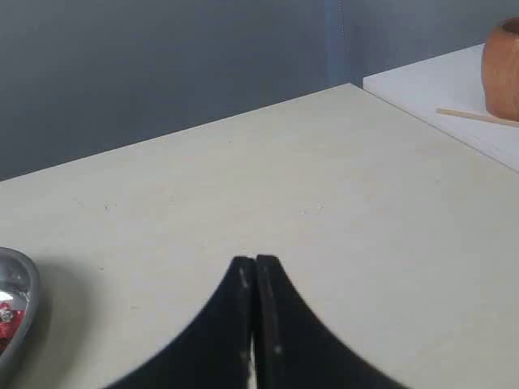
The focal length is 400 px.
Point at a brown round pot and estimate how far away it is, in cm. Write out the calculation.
Pixel: (503, 68)
Edges: (499, 25), (499, 117)
Size in pixels = 117 - 25 = 92 px
True size ≈ 11.3 cm
Depth = focal length * true size / size in pixels = 400 * 11.3 / 92 = 49.1 cm
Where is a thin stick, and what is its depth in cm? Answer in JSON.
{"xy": [474, 117], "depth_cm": 52.5}
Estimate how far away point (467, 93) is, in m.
0.588
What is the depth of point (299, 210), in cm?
43.5
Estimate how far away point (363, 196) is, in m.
0.435
